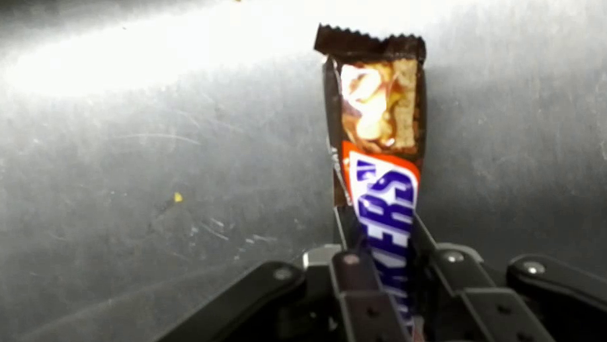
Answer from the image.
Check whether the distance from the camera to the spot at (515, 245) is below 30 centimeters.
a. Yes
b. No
a
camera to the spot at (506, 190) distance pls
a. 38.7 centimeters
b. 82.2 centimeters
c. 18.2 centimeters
c
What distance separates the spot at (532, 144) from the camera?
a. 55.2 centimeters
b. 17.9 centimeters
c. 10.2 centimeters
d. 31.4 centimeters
b
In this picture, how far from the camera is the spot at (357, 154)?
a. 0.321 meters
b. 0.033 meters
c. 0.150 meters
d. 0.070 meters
c
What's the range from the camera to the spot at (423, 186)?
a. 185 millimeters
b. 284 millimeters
a
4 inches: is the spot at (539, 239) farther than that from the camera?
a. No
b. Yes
b
